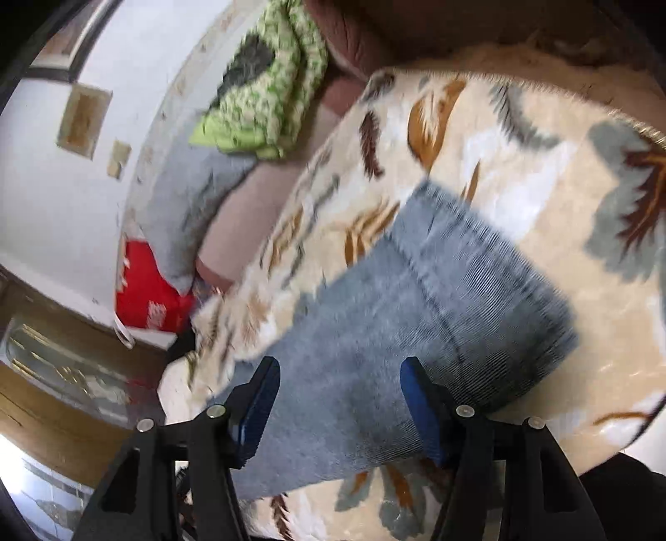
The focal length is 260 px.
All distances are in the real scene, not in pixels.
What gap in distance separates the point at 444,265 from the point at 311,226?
0.286 m

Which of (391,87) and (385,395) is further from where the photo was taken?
(391,87)

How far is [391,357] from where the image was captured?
6.80 inches

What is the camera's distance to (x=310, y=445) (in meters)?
0.204

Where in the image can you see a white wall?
(50,200)

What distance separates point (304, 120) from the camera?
53.2 centimetres

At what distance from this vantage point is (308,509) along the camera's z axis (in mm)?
190

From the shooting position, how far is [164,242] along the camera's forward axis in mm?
731

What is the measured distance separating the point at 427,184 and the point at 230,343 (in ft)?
1.825

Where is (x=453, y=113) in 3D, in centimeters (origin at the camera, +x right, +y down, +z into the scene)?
(12.3, -19.1, 20.0)

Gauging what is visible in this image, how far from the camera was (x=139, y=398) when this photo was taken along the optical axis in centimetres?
105.8

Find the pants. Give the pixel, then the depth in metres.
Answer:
(437, 308), 0.153 metres

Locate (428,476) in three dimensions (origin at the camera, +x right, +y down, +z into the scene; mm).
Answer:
(60, 119, 127)

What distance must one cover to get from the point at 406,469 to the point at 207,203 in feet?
2.550

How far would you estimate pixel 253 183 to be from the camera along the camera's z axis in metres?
0.635

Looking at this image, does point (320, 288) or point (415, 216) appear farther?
point (320, 288)

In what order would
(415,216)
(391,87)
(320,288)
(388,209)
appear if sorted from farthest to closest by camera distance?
(391,87)
(320,288)
(388,209)
(415,216)

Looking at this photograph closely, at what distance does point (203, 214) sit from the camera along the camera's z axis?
680mm

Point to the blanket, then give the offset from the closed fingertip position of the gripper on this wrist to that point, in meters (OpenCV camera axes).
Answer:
(520, 167), offset (0.133, -0.128, 0.004)

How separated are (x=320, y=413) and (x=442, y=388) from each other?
0.504 ft
